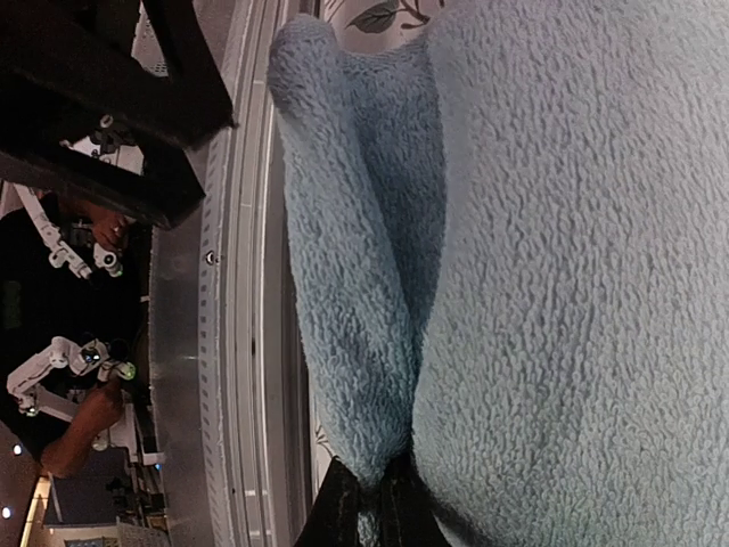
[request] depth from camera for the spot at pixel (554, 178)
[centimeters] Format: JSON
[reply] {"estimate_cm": 6.3}
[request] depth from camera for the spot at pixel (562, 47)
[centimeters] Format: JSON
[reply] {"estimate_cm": 6.0}
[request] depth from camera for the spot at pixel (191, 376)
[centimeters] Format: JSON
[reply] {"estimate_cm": 29.7}
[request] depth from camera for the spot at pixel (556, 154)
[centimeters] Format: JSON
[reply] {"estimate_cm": 6.3}
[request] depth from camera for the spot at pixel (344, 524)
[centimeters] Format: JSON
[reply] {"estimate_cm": 6.4}
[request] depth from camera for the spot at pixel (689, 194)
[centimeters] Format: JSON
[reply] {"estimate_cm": 4.8}
